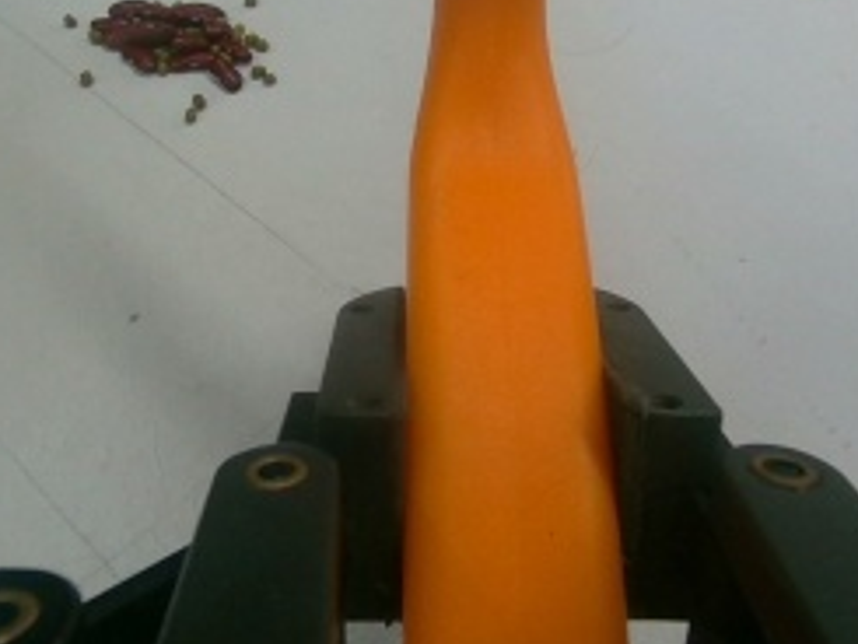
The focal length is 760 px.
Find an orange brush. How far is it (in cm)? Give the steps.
Pixel: (495, 239)
Edge pixels: (407, 308), (593, 308)
Size in pixels = 593 - 407 = 186 px
Real size ≈ 2.2 cm
Depth = focal length · real size / size in pixels = 760 · 2.2 / 186 = 9.0 cm
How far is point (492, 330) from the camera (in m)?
0.089
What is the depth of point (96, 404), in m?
0.193
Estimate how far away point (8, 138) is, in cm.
24.5
